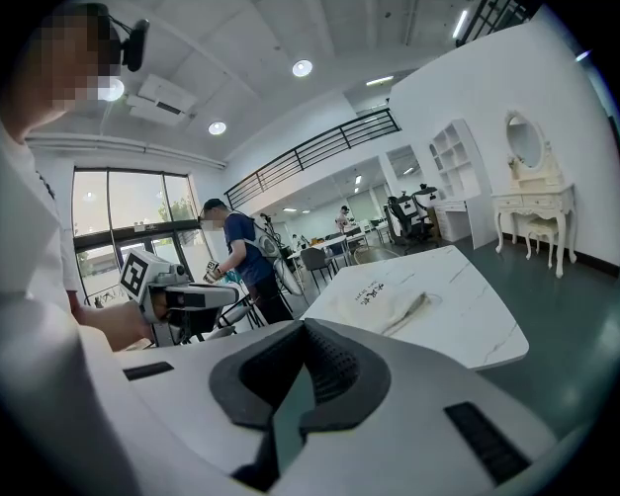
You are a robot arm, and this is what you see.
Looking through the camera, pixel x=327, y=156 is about 4.03 m away.
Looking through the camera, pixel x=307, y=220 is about 7.41 m away.
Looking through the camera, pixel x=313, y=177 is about 4.21 m away.
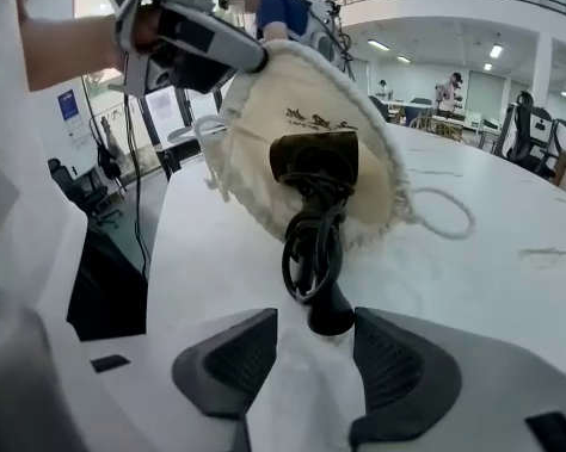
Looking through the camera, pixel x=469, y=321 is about 0.09 m away.
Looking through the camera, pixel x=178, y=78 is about 0.15 m away.
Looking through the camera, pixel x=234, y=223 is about 0.24 m away.
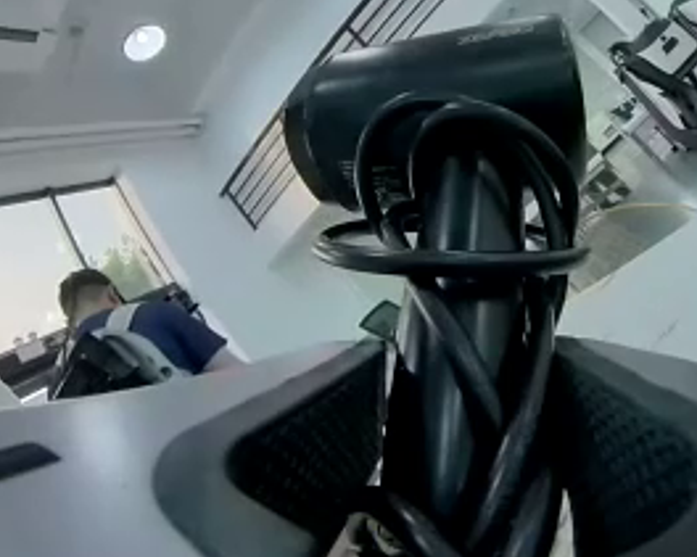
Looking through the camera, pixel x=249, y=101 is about 5.51 m away.
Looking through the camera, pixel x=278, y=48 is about 4.95 m away.
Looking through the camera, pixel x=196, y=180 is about 6.08 m away.
